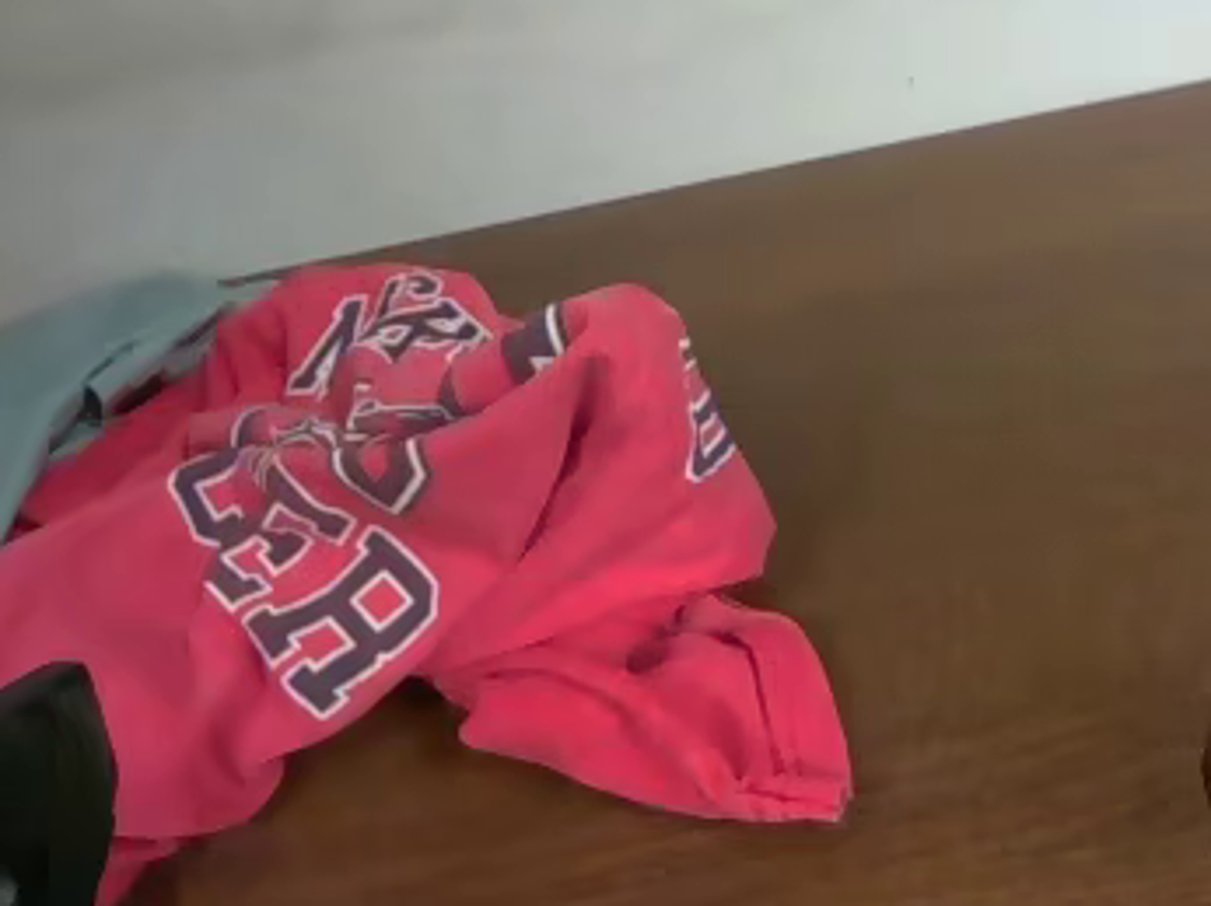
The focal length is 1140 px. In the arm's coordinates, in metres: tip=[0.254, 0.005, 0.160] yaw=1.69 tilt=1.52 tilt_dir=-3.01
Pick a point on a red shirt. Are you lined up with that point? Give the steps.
Red shirt: pixel (425, 575)
Spot straight below the gripper: below the image
Gap right in the image ≈ -0.084 m
Gap up in the image ≈ 0.157 m
Image right, in the arm's axes = (cos(yaw), sin(yaw)) = (cos(1.69), sin(1.69)) = (-0.119, 0.993)
Image up, in the arm's axes = (-sin(yaw), cos(yaw)) = (-0.993, -0.119)
Move = gap right × image right + gap up × image up = -0.084 × (-0.119, 0.993) + 0.157 × (-0.993, -0.119) = (-0.146, -0.102) m
Target = tip + move = (0.254, 0.005) + (-0.146, -0.102) = (0.108, -0.097) m
Distance to move = √((-0.146)² + (-0.102)²) = 0.178 m
Lined up (within 0.02 m)? 0.178 ≥ 0.02, so no
